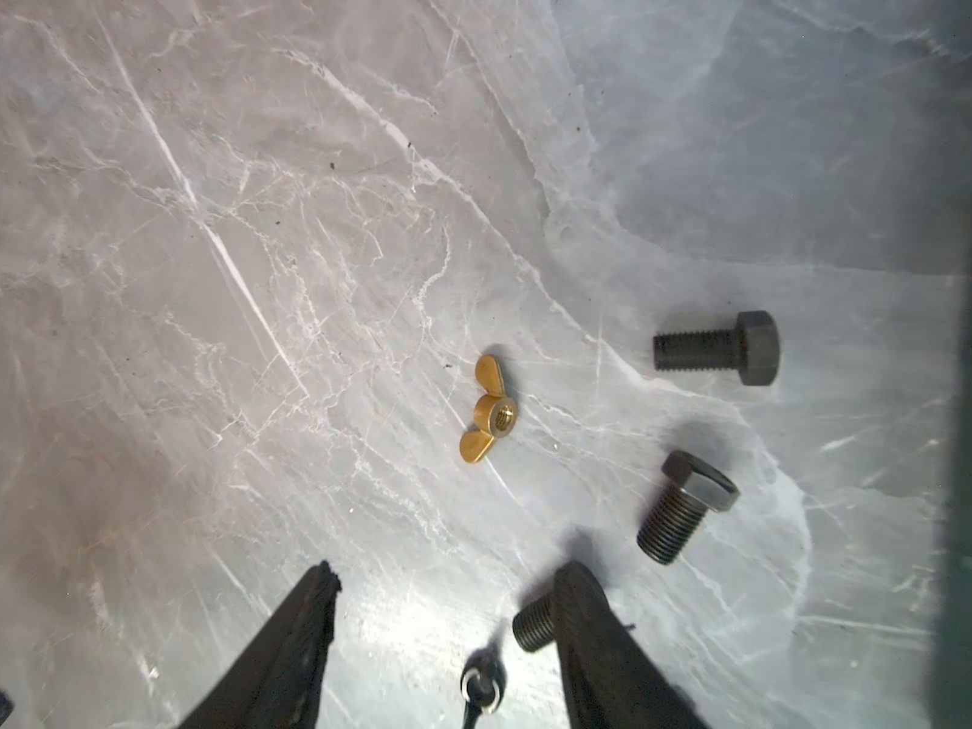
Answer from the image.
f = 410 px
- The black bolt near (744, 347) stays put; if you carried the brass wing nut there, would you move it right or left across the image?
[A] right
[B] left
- [A] right
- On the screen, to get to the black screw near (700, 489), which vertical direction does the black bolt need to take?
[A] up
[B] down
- [B] down
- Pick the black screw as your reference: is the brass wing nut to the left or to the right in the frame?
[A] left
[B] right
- [A] left
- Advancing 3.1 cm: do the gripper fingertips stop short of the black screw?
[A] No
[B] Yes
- [B] Yes
